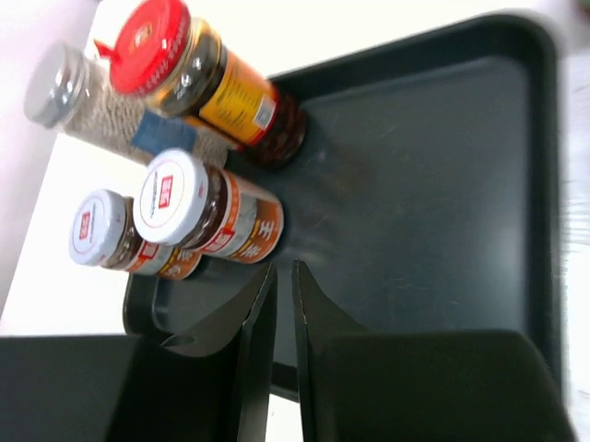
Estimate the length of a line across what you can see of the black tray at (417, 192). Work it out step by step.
Real size: about 17.7 cm
Edge pixels: (286, 212), (557, 198)
Size in the image = sqrt((557 - 286)^2 + (212 - 198)^2) = 271 px
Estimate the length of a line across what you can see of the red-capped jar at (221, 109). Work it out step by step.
Real size: about 13.9 cm
Edge pixels: (125, 25), (283, 163)
Size in the image = sqrt((283 - 125)^2 + (163 - 25)^2) = 210 px
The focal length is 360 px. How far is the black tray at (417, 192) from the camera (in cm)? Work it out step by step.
Distance from the camera = focal length * real size / size in the image = 360 * 17.7 / 271 = 23.5 cm
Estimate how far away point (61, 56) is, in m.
0.234
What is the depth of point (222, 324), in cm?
8.3
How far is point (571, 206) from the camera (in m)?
0.186
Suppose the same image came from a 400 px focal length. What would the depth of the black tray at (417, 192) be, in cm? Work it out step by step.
Distance from the camera = focal length * real size / size in the image = 400 * 17.7 / 271 = 26.1 cm
